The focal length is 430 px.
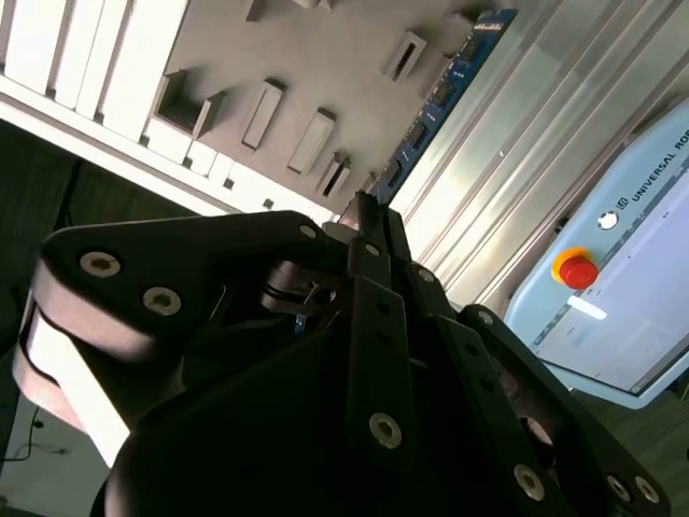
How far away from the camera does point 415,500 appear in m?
0.07

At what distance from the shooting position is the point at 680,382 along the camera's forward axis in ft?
5.12

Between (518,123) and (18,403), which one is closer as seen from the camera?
(518,123)

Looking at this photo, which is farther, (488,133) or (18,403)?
(18,403)

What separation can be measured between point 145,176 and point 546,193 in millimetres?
365

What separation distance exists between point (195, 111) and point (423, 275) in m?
0.29

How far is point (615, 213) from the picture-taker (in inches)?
14.18

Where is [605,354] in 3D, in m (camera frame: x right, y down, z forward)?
(0.275, 0.104, 0.442)

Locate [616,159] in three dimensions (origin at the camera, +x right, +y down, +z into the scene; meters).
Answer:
(0.224, -0.078, 0.346)

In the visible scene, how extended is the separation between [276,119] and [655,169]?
0.31 meters

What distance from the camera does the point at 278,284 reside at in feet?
0.36

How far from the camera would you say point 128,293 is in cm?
7.2

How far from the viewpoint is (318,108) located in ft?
1.14

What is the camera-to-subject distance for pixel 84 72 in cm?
34.2

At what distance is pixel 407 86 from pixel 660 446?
2.09m

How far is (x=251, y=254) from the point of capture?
0.10m

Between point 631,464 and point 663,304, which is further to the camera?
point 663,304

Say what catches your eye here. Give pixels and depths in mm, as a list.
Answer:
- gray moulded plastic tray (270,55): 329 mm
- pale blue teach pendant (635,270): 396 mm
